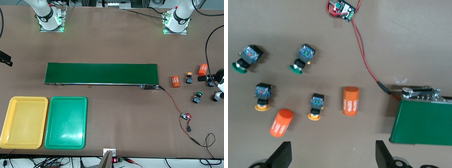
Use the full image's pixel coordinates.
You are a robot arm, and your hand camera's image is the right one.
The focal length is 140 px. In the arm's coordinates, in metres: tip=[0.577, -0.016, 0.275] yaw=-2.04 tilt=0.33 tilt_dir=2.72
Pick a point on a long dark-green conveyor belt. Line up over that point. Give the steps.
Long dark-green conveyor belt: at (426, 121)
Spot straight below the gripper: (337, 72)
Error right in the picture ≈ 0.256 m
Error up in the picture ≈ -0.134 m
Picture right, in the arm's axes = (cos(yaw), sin(yaw)) = (cos(-2.04), sin(-2.04)) = (-0.452, -0.892)
Picture up, in the arm's axes = (-sin(yaw), cos(yaw)) = (0.892, -0.452)
Move = error right × picture right + error up × picture up = 0.256 × (-0.452, -0.892) + (-0.134) × (0.892, -0.452) = (-0.235, -0.168) m
New position = tip + move = (0.577, -0.016) + (-0.235, -0.168) = (0.342, -0.184) m
Length of the move = √((-0.235)² + (-0.168)²) = 0.289 m
Already lined up (within 0.02 m)? 0.289 ≥ 0.02, so no
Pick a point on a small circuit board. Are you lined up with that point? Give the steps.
Small circuit board: at (342, 9)
Spot straight below the gripper: (337, 72)
Error right in the picture ≈ 0.016 m
Error up in the picture ≈ 0.162 m
Picture right, in the arm's axes = (cos(yaw), sin(yaw)) = (cos(-2.04), sin(-2.04)) = (-0.452, -0.892)
Picture up, in the arm's axes = (-sin(yaw), cos(yaw)) = (0.892, -0.452)
Move = error right × picture right + error up × picture up = 0.016 × (-0.452, -0.892) + 0.162 × (0.892, -0.452) = (0.137, -0.087) m
New position = tip + move = (0.577, -0.016) + (0.137, -0.087) = (0.714, -0.103) m
Length of the move = √(0.137² + (-0.087)²) = 0.162 m
Lined up (within 0.02 m)? 0.162 ≥ 0.02, so no
